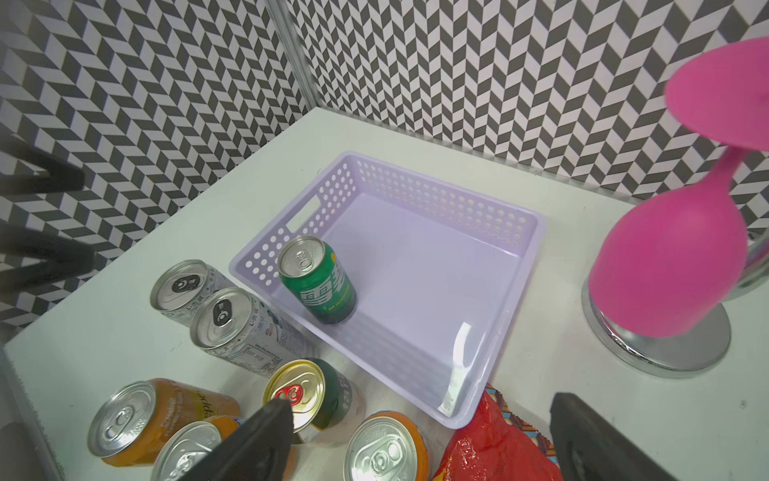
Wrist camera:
(1) How far should you strafe to line up with the green can @ (313, 276) in millimeters? No need to be exact.
Solution: 100 to the left
(2) gripper to the orange can @ (142, 415) move?? left right up down fwd back
(in millimeters) No need to be exact.
Solution: 222 to the left, then 129 down, then 80 forward
(3) How far past the fingertips, in the pointing direction, is the green can @ (313, 276) in millimeters? No need to be exact.
Solution: 188
(4) Give the horizontal offset in the image from the fingertips to the red snack bag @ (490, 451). (in millimeters) No need to be exact.
Solution: 76 to the right
(5) What's the left-right separation from the fingertips to the dark can @ (324, 398) in millimeters? No need to be exact.
Solution: 68 to the left
